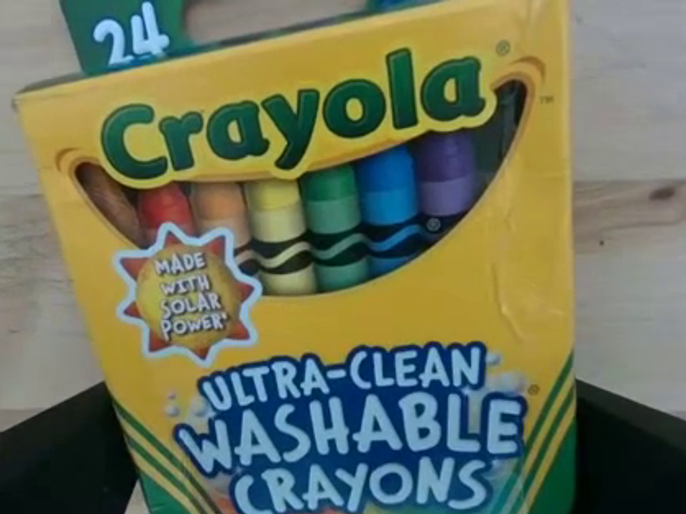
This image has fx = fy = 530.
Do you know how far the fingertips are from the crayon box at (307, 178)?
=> about 2.0 in
